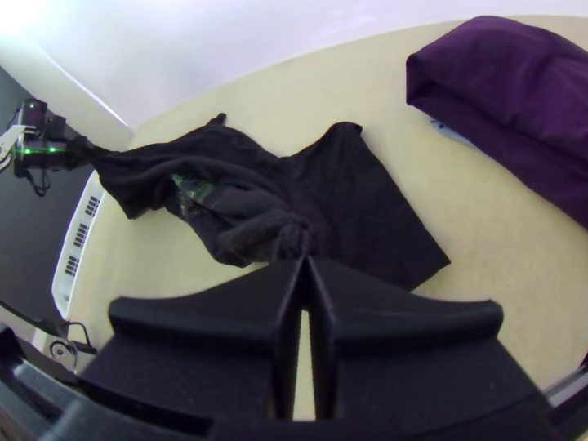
Distance of the spot at pixel <482, 188> from the lens in inches? Just the number.
=> 8.6
camera to the spot at pixel <486, 121> distance pls
Give it in inches. Just the number.
=> 7.9
Tell me how far into the scene the spot at pixel <73, 110> sits, measured from the camera. Give it in inches. Just the number.
=> 41.6
What depth does the camera see the spot at pixel <492, 202> at in inches? Just the number.
=> 8.2
The spot at pixel <501, 51> and the spot at pixel <324, 29>: which is further from the camera?
=> spot at pixel <324, 29>
